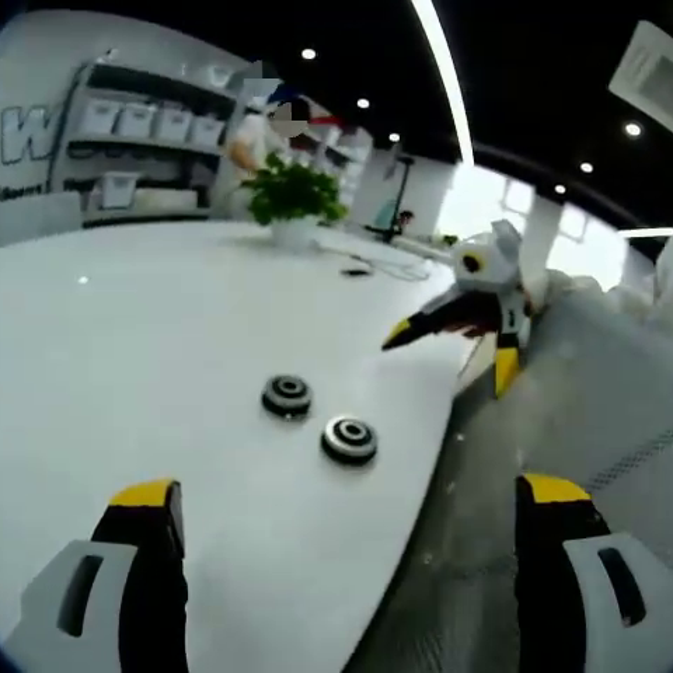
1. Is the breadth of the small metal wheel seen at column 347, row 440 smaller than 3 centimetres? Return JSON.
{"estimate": false}
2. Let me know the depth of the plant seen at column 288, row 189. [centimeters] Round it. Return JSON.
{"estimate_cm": 80}
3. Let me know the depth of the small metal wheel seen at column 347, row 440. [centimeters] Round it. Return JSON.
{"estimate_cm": 21}
